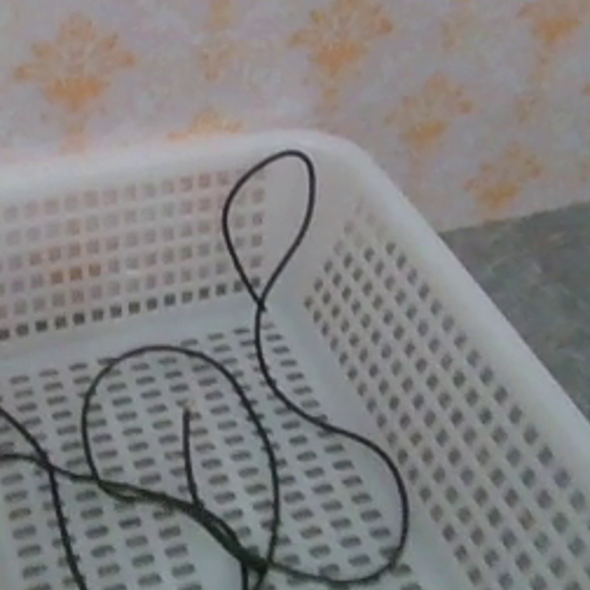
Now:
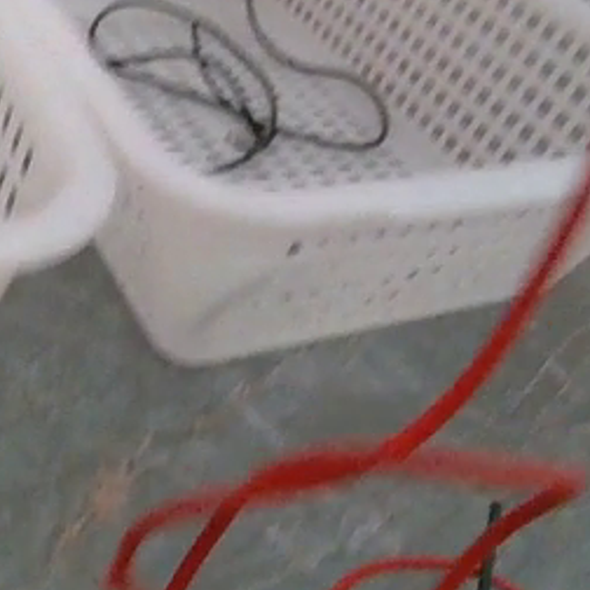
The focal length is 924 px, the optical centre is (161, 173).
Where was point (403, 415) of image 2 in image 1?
out of view
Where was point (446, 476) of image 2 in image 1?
out of view
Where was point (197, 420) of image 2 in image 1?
out of view
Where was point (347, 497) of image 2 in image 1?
out of view
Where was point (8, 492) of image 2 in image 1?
out of view
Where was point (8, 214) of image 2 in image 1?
out of view
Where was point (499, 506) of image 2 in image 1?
out of view
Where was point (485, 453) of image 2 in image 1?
out of view
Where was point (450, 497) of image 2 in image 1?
out of view
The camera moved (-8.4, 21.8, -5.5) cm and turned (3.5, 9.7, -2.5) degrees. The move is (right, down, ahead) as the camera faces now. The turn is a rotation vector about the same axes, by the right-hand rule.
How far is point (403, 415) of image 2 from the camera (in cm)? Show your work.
Match in image 1: out of view, so can't triangulate
Depth by eye: about 32.9 cm
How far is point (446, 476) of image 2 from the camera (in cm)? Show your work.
Match in image 1: out of view, so can't triangulate
Depth by eye: about 30.7 cm
